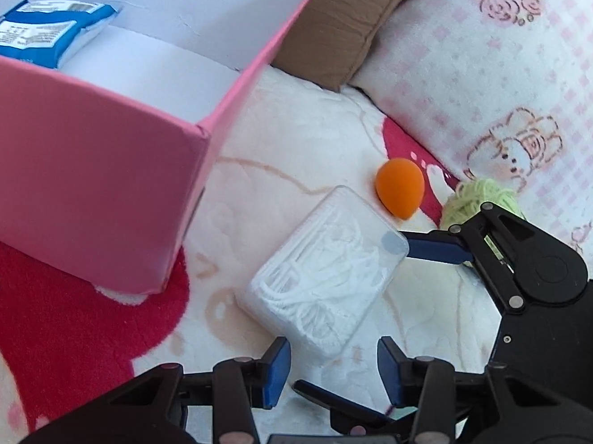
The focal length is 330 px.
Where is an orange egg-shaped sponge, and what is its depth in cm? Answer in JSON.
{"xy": [400, 179], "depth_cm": 24.9}
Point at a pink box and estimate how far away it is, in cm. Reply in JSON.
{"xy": [94, 157], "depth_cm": 5.7}
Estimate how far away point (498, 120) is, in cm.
30.5
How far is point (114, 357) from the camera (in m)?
0.118
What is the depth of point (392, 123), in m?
0.332
